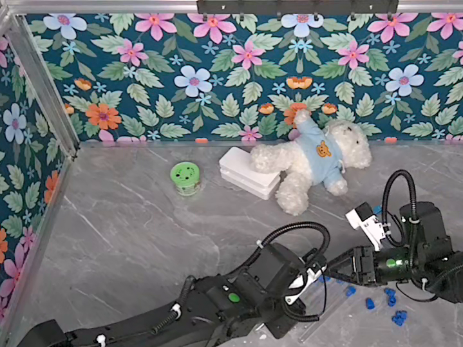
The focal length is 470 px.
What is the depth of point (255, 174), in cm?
108.3
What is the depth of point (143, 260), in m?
1.012
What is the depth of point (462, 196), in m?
1.129
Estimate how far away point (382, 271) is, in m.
0.802
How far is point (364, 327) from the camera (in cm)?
92.3
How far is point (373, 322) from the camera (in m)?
0.927
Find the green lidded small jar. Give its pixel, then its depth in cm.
(185, 175), 110.5 cm
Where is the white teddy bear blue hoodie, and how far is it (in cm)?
(314, 155), 109.3 cm
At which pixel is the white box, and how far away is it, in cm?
(237, 168), 111.7 cm
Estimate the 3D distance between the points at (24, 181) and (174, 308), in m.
0.709
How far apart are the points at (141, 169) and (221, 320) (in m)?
0.701
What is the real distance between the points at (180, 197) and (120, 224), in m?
0.148
